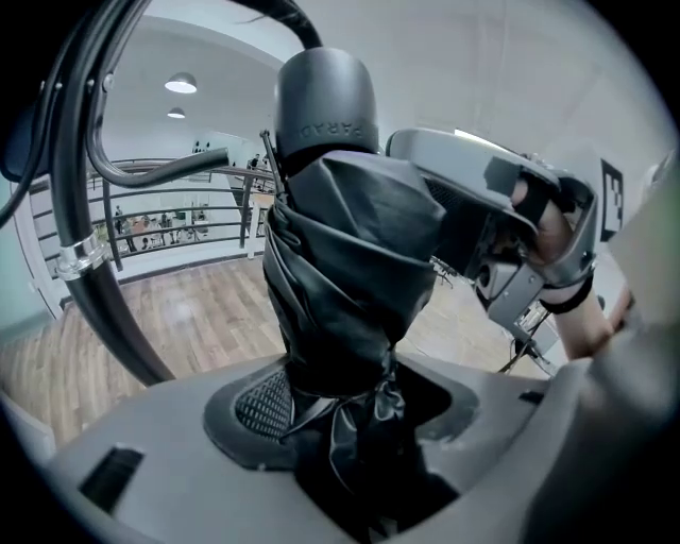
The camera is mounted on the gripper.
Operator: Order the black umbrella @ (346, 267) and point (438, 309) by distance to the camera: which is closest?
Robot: black umbrella @ (346, 267)
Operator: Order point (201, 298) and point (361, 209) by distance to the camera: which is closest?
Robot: point (361, 209)
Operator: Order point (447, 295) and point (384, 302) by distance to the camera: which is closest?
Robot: point (384, 302)
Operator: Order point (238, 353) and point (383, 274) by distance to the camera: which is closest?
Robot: point (383, 274)
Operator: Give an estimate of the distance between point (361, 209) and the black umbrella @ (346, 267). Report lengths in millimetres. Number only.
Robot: 29
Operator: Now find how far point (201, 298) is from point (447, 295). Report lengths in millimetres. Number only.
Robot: 3809
